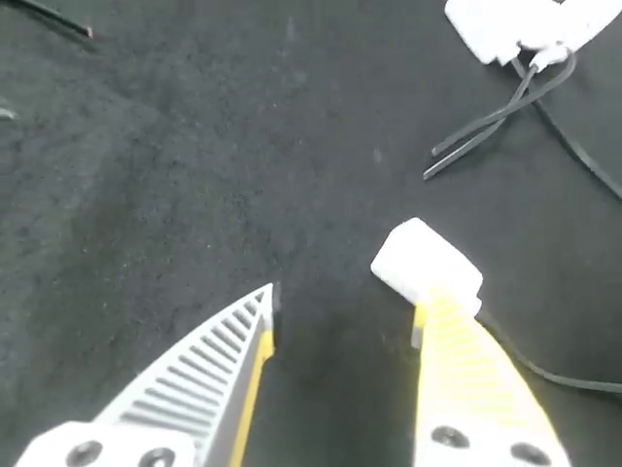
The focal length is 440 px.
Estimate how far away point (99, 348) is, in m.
0.177
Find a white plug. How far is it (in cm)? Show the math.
Pixel: (427, 266)
Edge pixels: (386, 238), (478, 312)
Apparent size = sqrt((478 - 386)**2 + (312 - 238)**2) = 118 px
Real size ~ 5.7 cm
Depth = focal length * real size / apparent size = 440 * 5.7 / 118 = 21.3 cm
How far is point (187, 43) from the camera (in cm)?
23.6
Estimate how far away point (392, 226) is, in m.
0.234
